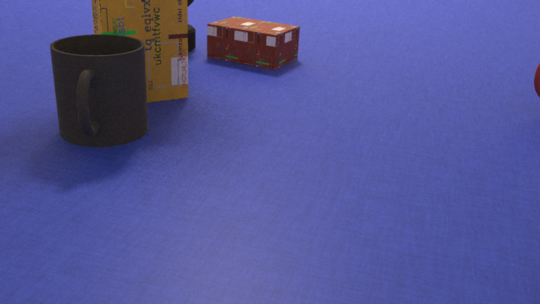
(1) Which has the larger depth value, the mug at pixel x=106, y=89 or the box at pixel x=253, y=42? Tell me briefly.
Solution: The box is deeper.
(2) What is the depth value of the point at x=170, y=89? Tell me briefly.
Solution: 677mm, roughly.
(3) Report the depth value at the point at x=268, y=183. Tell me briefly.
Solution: The depth is 496mm.
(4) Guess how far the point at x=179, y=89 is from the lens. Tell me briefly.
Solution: 684mm or so.
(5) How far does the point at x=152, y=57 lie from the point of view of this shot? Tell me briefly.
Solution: Maybe 651mm.
